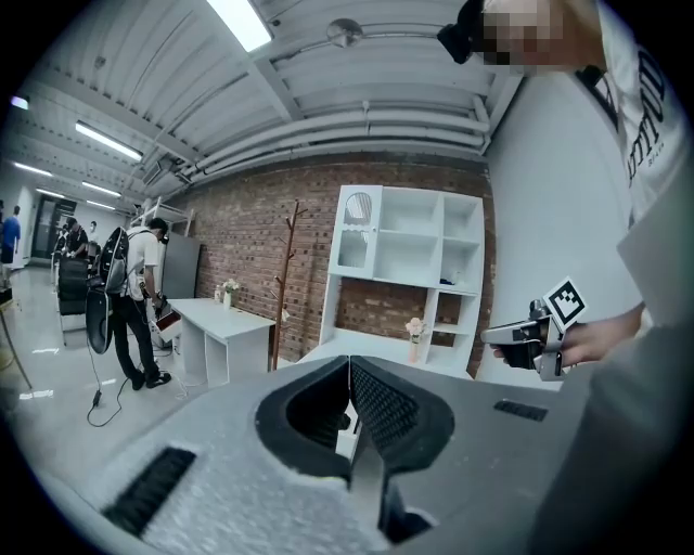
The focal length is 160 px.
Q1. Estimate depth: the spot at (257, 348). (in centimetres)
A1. That's 123.8 cm.

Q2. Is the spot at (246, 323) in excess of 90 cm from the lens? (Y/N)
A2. Y

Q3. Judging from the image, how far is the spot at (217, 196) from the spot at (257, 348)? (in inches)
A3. Around 86.6 in.

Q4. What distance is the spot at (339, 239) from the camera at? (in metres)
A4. It's 1.068 m away.

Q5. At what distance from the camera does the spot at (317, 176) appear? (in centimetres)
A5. 150.2 cm.

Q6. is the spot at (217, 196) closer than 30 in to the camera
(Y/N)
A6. N

